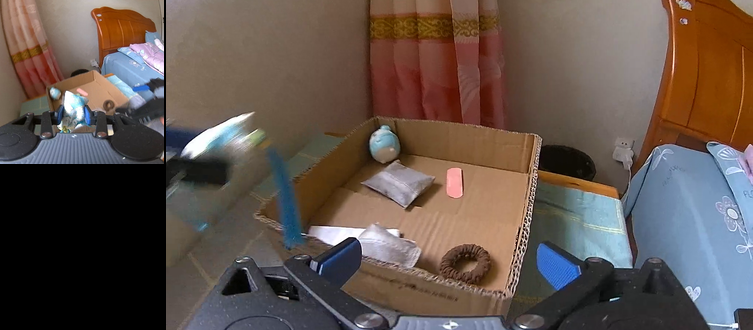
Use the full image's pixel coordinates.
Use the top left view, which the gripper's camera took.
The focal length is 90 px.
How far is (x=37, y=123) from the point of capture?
8.7cm

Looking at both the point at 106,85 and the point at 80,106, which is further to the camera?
the point at 106,85

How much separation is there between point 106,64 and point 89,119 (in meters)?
1.086

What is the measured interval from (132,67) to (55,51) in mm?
869

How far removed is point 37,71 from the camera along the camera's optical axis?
641 mm

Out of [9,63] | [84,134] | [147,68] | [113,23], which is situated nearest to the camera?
[84,134]

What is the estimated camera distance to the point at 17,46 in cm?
49.4

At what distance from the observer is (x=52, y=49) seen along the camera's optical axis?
0.994 metres

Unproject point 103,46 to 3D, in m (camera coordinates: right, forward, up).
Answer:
(0.264, 1.051, 0.424)

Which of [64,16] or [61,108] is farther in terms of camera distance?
[64,16]

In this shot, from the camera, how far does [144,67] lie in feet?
2.644

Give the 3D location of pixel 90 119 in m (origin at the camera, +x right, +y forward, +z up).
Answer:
(0.010, 0.100, -0.042)

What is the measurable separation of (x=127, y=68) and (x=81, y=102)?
83.5 cm

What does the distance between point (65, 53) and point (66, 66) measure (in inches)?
7.38

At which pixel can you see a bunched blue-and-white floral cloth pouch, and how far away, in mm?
[75,107], 135 mm

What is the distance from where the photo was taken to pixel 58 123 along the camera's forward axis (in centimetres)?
10.0

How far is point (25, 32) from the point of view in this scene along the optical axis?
479 mm

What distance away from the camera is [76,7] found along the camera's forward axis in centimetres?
85.2
